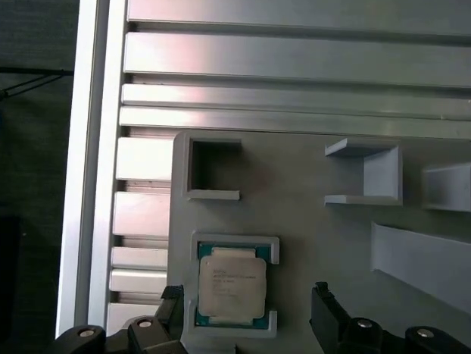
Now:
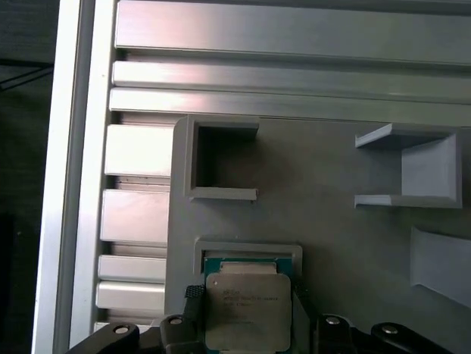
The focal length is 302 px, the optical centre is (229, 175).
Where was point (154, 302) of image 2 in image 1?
[158, 285]
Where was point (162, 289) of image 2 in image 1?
[164, 275]
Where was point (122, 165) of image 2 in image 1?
[130, 171]
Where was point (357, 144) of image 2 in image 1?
[326, 153]
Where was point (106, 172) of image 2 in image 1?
[117, 177]
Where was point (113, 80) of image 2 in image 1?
[123, 100]
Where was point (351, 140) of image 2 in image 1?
[322, 150]
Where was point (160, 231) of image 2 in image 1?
[162, 226]
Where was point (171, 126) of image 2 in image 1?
[172, 139]
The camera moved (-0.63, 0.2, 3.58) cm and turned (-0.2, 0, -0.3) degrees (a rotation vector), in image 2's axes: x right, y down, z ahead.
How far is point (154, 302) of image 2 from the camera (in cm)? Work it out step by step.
In image 1: (158, 285)
Lens distortion: small
Corrected for the turn = (158, 285) rotated by (0.2, 0, 0.3) degrees = (158, 283)
Parallax in y = 283 − 302 = -19 px
Pixels from centre = 283 − 175 = 108 px
Depth = (focal length × move down − pixels from centre × move ahead) ÷ parallax = (302 × 0.2 − 108 × 3.58) ÷ (-19) = (60.4 − 386.64) ÷ (-19) = -326.24 ÷ (-19) = 17.2 cm
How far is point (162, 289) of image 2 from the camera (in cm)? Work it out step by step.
In image 1: (164, 275)
Lens distortion: small
Corrected for the turn = (164, 275) rotated by (0.2, 0, 0.3) degrees = (164, 273)
Parallax in y = 273 − 289 = -16 px
Pixels from centre = 273 − 175 = 98 px
Depth = (focal length × move down − pixels from centre × move ahead) ÷ parallax = (302 × 0.2 − 98 × 3.58) ÷ (-16) = (60.4 − 350.84) ÷ (-16) = -290.44 ÷ (-16) = 18.2 cm
